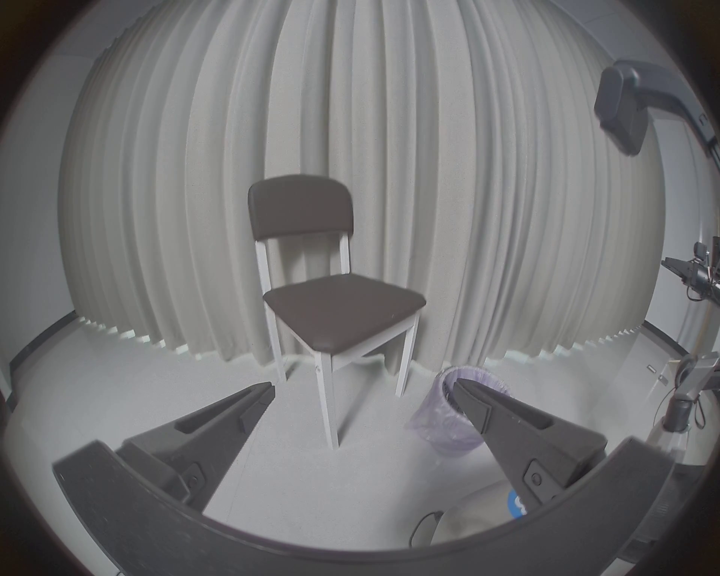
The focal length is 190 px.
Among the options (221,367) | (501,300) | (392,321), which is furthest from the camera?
(221,367)

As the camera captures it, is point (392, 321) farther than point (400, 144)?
No

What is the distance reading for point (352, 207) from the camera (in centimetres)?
71.3

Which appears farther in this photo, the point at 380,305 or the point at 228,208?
the point at 228,208

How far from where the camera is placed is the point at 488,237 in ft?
2.00

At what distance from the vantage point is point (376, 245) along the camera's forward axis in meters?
0.72

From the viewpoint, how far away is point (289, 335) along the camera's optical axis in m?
0.86

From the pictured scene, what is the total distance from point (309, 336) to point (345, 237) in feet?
1.67

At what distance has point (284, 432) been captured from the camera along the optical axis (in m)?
0.54

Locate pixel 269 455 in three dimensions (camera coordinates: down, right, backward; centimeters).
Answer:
(52.0, -27.6, -45.5)

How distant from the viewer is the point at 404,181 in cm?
58.5

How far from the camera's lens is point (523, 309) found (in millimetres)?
809

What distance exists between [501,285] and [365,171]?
66.5 centimetres

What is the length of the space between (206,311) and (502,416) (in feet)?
3.20

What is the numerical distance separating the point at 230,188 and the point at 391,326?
693 mm

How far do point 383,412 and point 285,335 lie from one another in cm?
54.3

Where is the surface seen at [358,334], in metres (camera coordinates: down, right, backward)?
(0.093, 0.001, -0.392)

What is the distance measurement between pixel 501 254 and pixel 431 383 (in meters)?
0.60

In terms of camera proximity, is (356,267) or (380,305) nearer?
(380,305)

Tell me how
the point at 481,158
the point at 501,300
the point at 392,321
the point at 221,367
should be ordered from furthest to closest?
the point at 221,367 → the point at 501,300 → the point at 481,158 → the point at 392,321

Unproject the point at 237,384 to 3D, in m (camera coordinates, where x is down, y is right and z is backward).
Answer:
(0.419, -0.527, -0.710)

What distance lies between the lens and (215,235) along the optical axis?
0.65m

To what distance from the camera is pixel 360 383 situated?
0.78 metres
